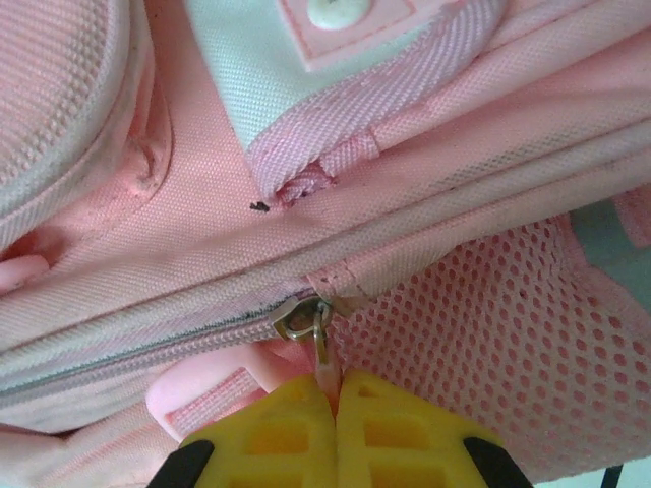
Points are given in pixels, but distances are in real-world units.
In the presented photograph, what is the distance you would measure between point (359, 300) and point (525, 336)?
0.042m

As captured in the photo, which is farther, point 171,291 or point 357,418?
point 171,291

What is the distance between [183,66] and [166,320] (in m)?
0.059

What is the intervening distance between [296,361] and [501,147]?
0.225 feet

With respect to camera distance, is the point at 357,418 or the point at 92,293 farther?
the point at 92,293

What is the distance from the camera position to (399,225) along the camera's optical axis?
0.290 ft

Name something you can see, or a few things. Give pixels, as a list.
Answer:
- mesh pocket (489, 346)

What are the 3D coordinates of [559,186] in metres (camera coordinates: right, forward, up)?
(0.051, 0.086, 0.013)

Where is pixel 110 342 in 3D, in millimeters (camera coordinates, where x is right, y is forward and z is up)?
(-51, 96, -22)

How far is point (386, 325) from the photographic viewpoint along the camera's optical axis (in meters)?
0.107

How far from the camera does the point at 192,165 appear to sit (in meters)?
0.094

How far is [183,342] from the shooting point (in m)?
0.096

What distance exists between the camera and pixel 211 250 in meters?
0.093

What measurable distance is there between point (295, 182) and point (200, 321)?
0.131 feet

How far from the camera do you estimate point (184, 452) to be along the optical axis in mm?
61

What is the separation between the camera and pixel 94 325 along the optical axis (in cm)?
9.5

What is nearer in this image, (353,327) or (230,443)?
(230,443)

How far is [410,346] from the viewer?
0.348 ft
